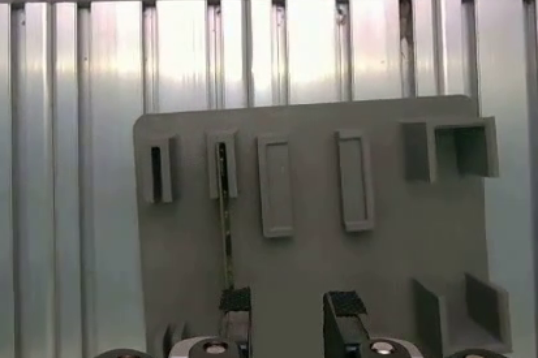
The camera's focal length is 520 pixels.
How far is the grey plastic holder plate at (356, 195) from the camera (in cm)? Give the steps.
Physical span: about 20.6 cm
Edges: (142, 271), (485, 249)
Span in pixels = sqrt((485 - 142)^2 + (271 - 249)^2) = 344 px
Distance from the camera = focal length * physical span / span in pixels = 520 * 20.6 / 344 = 31.1 cm
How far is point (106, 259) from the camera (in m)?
0.31
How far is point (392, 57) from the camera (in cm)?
32.1
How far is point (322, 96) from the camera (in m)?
0.32
